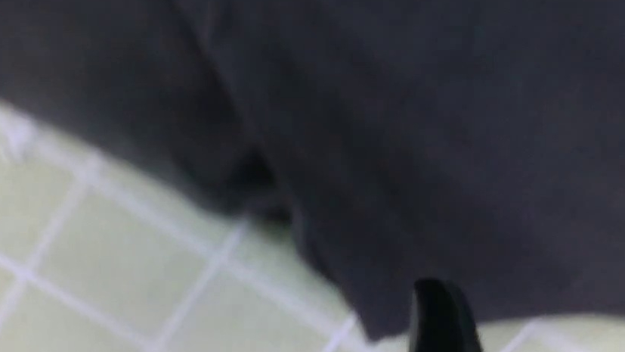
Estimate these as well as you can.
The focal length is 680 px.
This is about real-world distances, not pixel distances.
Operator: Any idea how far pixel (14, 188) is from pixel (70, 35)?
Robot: 0.052 metres.
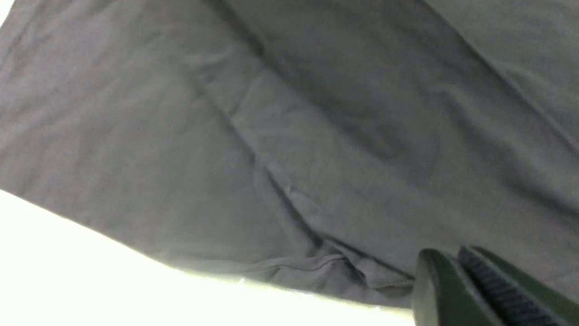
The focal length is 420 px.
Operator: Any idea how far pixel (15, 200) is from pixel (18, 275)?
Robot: 0.061 metres.
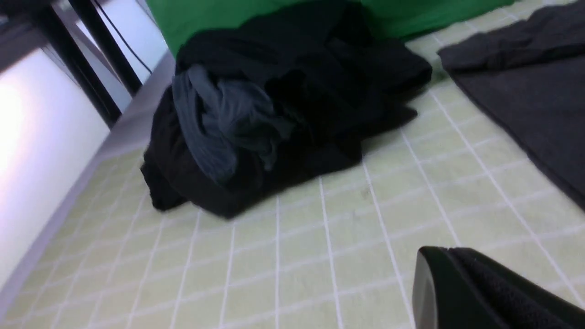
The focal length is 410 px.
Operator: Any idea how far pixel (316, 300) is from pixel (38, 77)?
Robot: 0.701 metres.
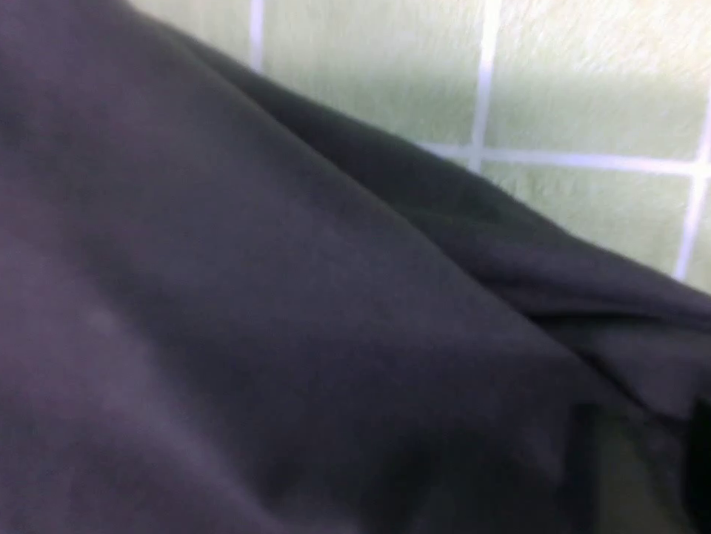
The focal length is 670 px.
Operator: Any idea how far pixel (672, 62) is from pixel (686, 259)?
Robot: 0.039 metres.
